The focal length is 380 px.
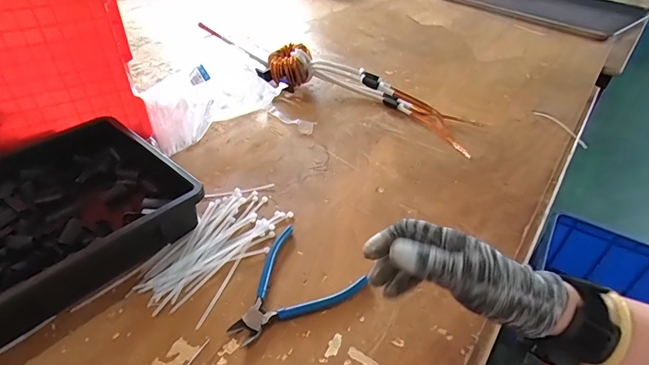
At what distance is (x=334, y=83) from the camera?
29.47 inches

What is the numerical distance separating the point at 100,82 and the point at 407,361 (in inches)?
20.68

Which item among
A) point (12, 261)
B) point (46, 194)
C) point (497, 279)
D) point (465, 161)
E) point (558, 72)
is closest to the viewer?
point (497, 279)

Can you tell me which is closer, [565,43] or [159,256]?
[159,256]

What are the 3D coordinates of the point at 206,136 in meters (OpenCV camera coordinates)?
(-0.196, -0.076, 0.628)

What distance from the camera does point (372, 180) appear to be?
22.04 inches

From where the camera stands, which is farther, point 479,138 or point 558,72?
point 558,72

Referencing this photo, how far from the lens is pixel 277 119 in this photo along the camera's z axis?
68.4cm

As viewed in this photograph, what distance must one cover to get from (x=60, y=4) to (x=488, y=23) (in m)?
1.056

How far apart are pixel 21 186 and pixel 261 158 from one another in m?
0.310

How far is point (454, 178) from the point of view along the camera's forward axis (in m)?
0.567

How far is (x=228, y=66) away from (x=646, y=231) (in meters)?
1.787

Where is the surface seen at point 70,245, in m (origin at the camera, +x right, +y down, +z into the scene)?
(-0.283, 0.071, 0.425)

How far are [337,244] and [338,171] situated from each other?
14.1 centimetres

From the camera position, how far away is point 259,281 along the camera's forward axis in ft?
1.378

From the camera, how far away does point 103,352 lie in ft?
1.169

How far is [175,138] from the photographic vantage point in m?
0.612

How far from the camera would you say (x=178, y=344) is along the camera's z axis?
1.191 feet

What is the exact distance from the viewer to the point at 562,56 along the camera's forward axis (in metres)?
0.937

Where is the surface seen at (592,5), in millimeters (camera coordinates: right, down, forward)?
(860, -566, 1219)

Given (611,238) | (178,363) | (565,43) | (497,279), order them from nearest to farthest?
(497,279)
(178,363)
(565,43)
(611,238)

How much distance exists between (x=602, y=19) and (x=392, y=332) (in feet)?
4.232

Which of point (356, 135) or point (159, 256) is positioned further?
point (356, 135)
